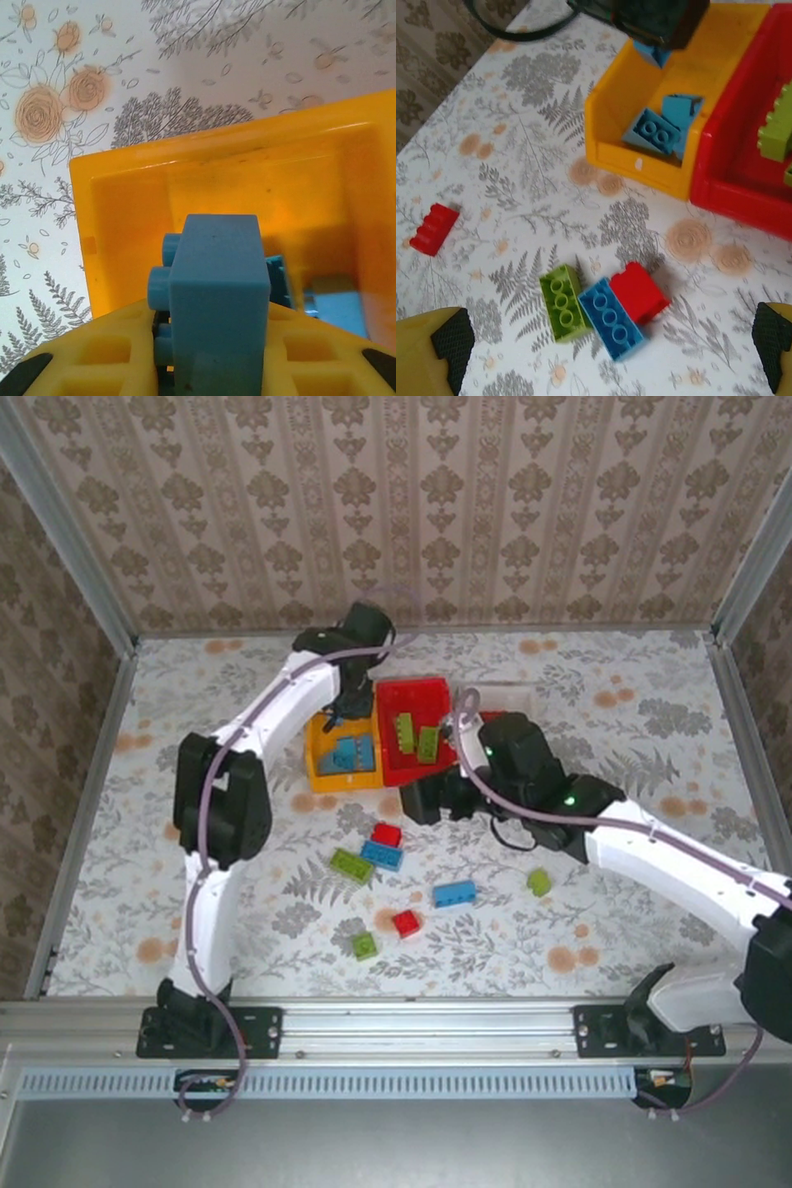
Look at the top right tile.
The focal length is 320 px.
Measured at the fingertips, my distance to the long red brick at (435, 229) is 38.0 cm.
